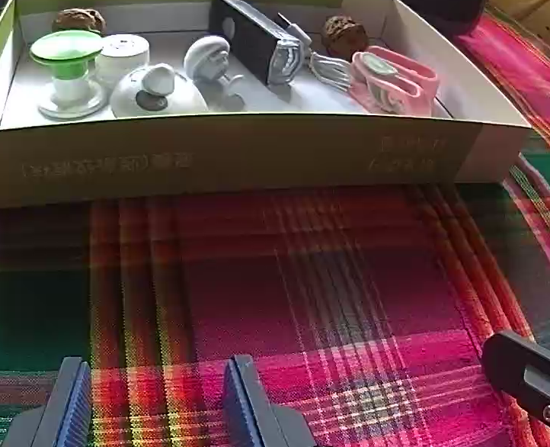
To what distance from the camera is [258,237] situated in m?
0.166

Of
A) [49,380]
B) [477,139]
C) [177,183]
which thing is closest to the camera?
[49,380]

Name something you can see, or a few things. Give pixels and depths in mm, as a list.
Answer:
- green box (216, 158): 161 mm

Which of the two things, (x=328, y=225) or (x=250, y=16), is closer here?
(x=328, y=225)

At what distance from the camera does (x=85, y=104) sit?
195 millimetres

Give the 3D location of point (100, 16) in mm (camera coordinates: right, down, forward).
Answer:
(-87, -112, 221)

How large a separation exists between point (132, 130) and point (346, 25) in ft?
0.558

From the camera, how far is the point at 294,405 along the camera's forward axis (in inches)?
4.97

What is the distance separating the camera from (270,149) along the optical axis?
0.165 meters

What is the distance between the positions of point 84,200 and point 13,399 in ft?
0.250

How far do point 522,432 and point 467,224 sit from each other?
0.300 ft

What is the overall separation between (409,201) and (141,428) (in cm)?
14.0

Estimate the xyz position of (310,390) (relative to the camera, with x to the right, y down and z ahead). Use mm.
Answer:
(12, 48, 130)

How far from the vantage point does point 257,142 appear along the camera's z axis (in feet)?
0.528

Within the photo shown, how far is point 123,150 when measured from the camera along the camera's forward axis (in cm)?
14.7

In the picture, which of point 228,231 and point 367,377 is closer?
point 367,377

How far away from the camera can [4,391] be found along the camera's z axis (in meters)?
0.109

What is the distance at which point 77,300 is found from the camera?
13.4 centimetres
